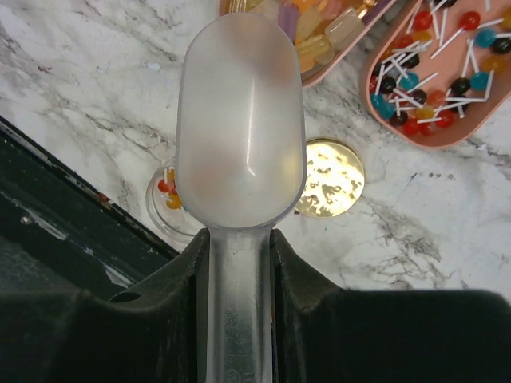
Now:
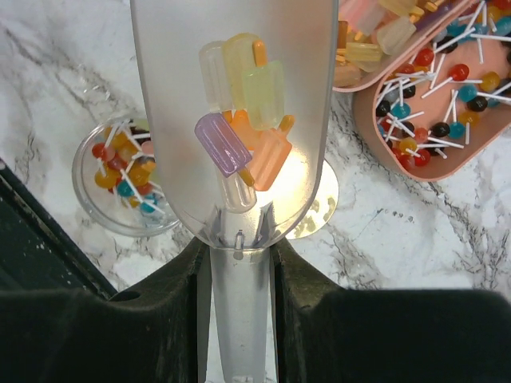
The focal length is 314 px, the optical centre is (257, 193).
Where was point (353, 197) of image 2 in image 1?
[382, 169]
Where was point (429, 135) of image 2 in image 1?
[448, 95]
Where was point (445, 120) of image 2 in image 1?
[463, 75]
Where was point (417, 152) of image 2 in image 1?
[436, 116]
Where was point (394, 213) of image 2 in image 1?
[431, 175]
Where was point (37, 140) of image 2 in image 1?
[126, 182]
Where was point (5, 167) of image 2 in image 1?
[113, 203]
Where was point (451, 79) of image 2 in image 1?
[462, 30]
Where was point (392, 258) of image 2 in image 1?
[438, 216]
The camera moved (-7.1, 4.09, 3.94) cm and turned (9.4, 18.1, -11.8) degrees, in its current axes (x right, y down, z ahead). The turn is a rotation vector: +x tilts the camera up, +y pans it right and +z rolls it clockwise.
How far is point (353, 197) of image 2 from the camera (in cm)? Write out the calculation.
Same point in image 1: (382, 169)
Lens distortion: small
Without the rotation = (382, 169) rotated by (-9.4, -18.1, 11.8) degrees = (275, 235)
Shift in x = 275 − 353 = -78 px
Pixels from centre = 275 − 257 = 18 px
Depth = (focal length × move right − pixels from centre × move ahead) / shift = (314 × (-7.1) − 18 × 3.94) / (-78) = (-2229.4 − 70.92) / (-78) = -2300.32 / (-78) = 29.5 cm
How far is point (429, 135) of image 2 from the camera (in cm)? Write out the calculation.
Same point in image 1: (448, 95)
Lens distortion: small
Without the rotation = (448, 95) rotated by (-9.4, -18.1, 11.8) degrees = (336, 183)
Shift in x = 336 − 429 = -93 px
Pixels from centre = 336 − 257 = 79 px
Depth = (focal length × move right − pixels from centre × move ahead) / shift = (314 × (-7.1) − 79 × 3.94) / (-93) = (-2229.4 − 311.26) / (-93) = -2540.66 / (-93) = 27.3 cm
